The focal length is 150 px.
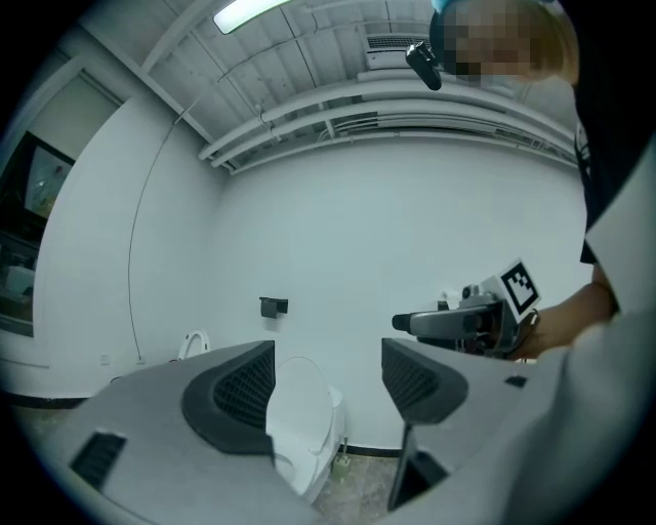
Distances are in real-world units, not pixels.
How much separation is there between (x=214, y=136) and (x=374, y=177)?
184.7cm

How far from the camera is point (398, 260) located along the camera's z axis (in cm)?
92.4

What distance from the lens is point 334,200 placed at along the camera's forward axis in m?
1.16

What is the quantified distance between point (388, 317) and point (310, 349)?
0.55 meters

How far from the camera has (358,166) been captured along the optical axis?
1.19m

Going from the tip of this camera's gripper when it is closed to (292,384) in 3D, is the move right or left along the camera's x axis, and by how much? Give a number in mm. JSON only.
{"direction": "left", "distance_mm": 193}

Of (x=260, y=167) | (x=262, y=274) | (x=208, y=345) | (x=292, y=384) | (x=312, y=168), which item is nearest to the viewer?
(x=292, y=384)

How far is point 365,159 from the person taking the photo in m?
1.19

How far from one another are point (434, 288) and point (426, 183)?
2.595 feet

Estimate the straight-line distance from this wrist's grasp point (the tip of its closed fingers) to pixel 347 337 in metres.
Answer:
0.89

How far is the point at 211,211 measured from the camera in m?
1.54

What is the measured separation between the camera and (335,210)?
1134mm

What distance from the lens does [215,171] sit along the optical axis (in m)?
1.53

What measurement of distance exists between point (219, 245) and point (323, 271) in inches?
47.33

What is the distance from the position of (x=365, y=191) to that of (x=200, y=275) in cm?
185.0

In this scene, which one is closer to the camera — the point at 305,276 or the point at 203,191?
the point at 305,276

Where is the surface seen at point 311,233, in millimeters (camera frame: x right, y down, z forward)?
(-145, -224, 1141)

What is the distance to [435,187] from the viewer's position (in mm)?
965

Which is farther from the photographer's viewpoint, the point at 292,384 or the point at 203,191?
the point at 203,191

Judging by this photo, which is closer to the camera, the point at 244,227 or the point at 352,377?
the point at 352,377

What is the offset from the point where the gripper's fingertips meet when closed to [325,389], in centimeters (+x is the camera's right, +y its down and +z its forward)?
(-3.0, 52.2, 48.0)

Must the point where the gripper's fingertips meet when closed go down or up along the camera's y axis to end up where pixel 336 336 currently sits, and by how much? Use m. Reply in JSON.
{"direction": "down", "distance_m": 0.408}

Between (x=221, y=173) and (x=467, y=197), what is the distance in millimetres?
2654

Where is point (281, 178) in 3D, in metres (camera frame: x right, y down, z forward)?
(-0.491, -0.845, 1.400)

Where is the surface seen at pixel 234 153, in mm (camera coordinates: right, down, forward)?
(-1042, -1193, 1309)

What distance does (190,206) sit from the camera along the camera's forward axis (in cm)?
126.7

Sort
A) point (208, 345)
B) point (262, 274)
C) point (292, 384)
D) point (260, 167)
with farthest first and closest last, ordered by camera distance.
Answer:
point (260, 167)
point (262, 274)
point (208, 345)
point (292, 384)
